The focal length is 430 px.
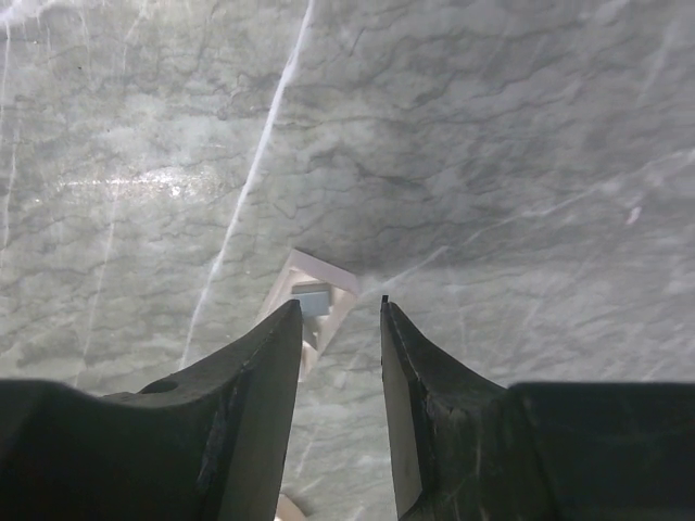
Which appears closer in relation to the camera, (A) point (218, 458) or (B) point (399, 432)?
(A) point (218, 458)

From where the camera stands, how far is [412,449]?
0.238 ft

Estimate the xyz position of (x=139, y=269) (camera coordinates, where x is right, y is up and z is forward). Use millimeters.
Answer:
(-86, -5, 168)

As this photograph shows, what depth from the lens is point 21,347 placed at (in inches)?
7.05

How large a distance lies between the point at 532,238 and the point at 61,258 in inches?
7.48

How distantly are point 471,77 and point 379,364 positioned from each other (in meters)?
0.131

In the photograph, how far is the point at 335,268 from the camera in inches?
7.01

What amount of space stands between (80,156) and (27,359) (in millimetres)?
99

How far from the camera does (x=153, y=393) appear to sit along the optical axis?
2.79 inches

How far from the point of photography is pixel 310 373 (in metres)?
0.204

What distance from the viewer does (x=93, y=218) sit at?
156mm

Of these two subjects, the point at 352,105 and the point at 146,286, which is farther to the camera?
the point at 146,286

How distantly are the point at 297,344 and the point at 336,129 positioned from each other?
76mm

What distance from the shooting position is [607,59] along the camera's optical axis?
150 mm

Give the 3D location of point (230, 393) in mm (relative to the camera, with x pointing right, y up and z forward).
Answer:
(-22, -23, 73)

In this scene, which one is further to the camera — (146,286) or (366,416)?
(366,416)

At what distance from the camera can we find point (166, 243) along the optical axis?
16.4 cm

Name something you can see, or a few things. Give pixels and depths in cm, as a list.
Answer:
- small whitish card (316,299): 18.2 cm
